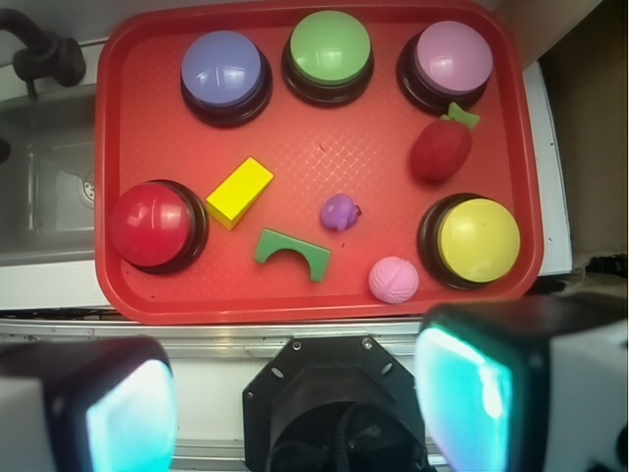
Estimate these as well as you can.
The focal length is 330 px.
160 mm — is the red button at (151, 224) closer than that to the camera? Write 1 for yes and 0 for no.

0

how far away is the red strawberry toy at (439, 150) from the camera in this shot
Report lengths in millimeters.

263 mm

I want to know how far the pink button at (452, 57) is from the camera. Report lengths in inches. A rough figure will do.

11 in

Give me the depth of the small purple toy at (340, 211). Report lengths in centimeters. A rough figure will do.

28 cm

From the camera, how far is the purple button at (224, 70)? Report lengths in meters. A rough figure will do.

0.27 m

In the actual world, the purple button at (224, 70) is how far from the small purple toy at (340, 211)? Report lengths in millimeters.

157 mm

